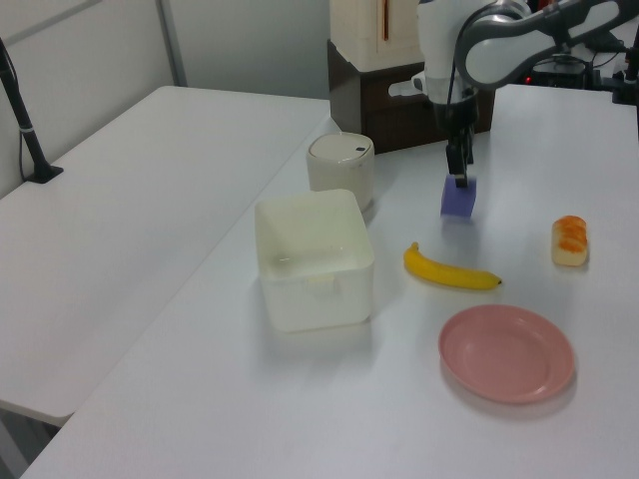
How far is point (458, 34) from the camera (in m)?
0.968
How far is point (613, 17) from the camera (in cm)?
81.6
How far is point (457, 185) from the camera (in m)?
1.139
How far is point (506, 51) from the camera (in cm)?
86.7
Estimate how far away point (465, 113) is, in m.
1.054
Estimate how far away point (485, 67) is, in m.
0.884
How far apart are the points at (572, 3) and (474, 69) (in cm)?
15.1
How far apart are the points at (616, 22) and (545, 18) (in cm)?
9.2
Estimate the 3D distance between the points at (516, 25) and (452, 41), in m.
0.132
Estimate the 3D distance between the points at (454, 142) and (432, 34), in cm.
19.8
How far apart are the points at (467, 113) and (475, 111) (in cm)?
2.0
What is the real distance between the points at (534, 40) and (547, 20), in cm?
3.0
